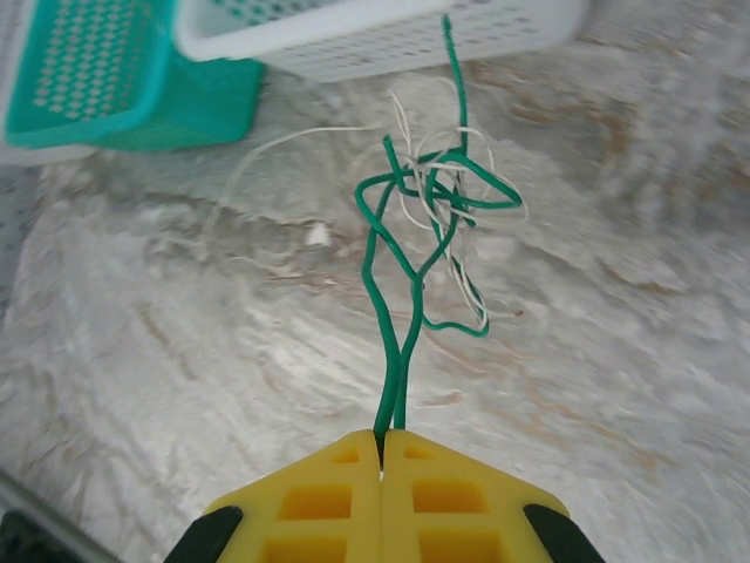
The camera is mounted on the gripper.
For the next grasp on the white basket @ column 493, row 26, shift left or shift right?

right

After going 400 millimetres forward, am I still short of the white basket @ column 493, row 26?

No

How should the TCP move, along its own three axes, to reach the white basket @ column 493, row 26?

60 millimetres to the right / 91 millimetres up / 196 millimetres forward

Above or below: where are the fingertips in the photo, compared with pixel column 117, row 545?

Above

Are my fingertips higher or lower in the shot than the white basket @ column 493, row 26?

Lower

